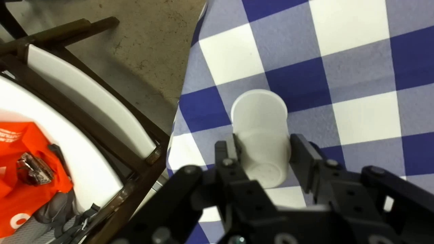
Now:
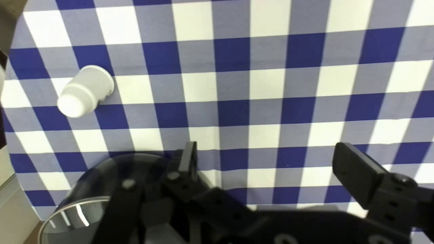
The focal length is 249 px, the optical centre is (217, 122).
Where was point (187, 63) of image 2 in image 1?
out of view
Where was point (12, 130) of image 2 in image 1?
hidden
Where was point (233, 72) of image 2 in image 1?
out of view
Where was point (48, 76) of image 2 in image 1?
[229, 122]
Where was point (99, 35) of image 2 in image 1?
[310, 45]
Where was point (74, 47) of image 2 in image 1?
[268, 74]
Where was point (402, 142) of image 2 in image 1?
out of view
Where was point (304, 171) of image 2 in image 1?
out of view
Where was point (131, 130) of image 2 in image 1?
hidden
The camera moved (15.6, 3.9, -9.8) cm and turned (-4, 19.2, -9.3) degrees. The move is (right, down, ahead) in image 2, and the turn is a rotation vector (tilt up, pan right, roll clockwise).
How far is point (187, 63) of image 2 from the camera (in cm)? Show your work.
Match in image 1: out of view, so can't triangulate
Depth by eye ≈ 31.6 cm
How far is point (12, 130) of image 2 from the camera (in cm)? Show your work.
Match in image 1: hidden, so can't triangulate
Depth by eye ≈ 37.6 cm
